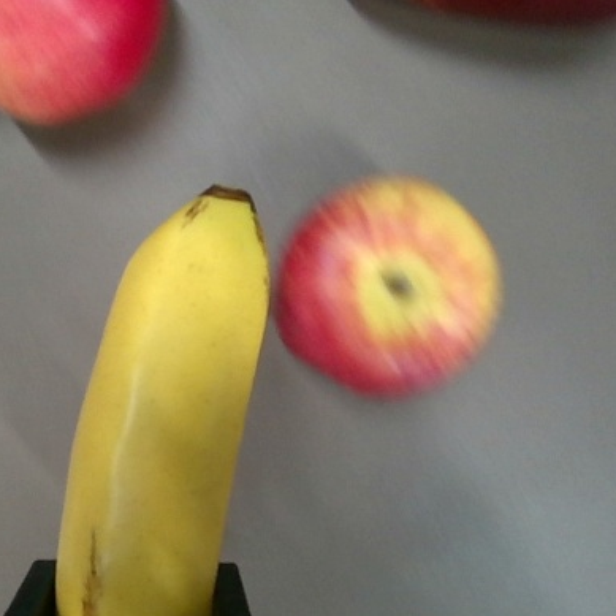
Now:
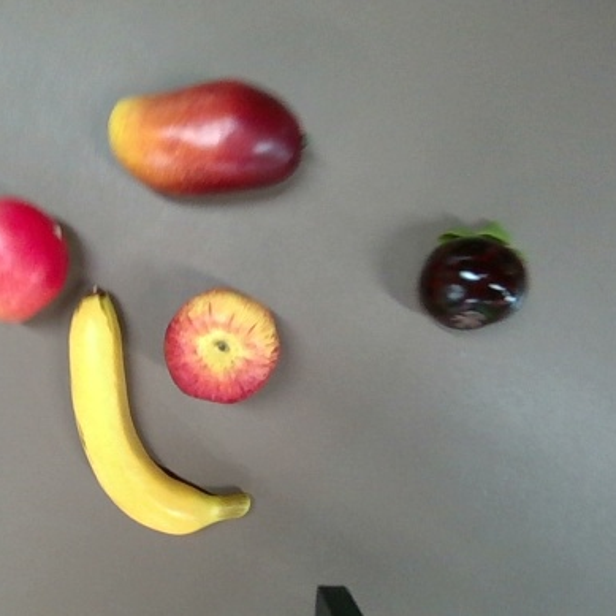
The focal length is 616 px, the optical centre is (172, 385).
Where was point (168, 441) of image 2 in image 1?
hidden
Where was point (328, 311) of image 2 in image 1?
[546, 294]
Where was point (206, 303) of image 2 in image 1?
[407, 200]
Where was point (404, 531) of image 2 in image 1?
out of view
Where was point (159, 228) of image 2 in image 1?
[323, 54]
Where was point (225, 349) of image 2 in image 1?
[404, 296]
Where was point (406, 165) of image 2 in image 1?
out of view
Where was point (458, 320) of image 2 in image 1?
out of view
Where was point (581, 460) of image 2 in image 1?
out of view
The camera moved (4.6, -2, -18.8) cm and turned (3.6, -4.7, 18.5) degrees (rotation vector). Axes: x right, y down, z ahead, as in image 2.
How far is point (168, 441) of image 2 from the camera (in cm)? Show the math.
Match in image 1: hidden, so can't triangulate
Depth by eye ≈ 45.8 cm
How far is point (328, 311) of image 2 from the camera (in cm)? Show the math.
Match in image 1: (546, 294)
Lens distortion: small
Corrected for the turn = (546, 294) rotated by (-3.6, 4.7, -18.5) degrees = (567, 203)
Shift in x = 567 − 328 = 239 px
Pixels from centre = 567 − 172 = 395 px
Depth = (focal length × move right − pixels from centre × move ahead) ÷ shift = (616 × 4.6 − 395 × (-18.8)) ÷ 239 = (2833.6 − (-7426)) ÷ 239 = 10259.6 ÷ 239 = 42.9 cm
